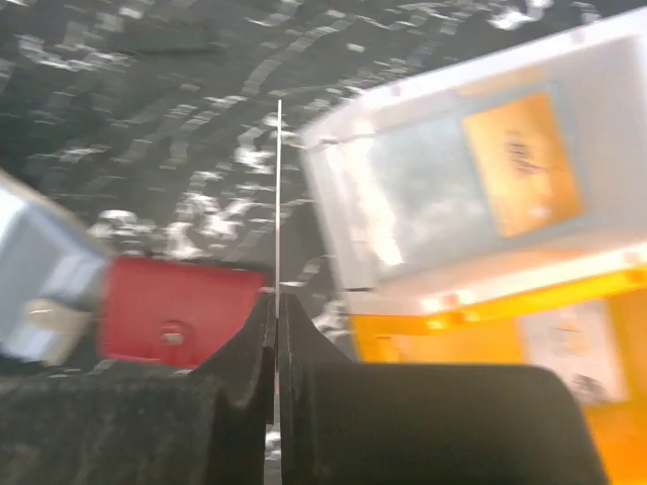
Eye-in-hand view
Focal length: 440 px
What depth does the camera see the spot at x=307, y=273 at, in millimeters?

312

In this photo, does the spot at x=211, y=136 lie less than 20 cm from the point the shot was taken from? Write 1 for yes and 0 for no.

0

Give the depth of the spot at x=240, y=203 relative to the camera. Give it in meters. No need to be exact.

0.31

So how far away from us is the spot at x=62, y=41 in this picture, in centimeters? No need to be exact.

31

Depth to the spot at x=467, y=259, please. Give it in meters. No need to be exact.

0.31

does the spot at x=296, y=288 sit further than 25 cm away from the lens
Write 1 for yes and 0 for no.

1

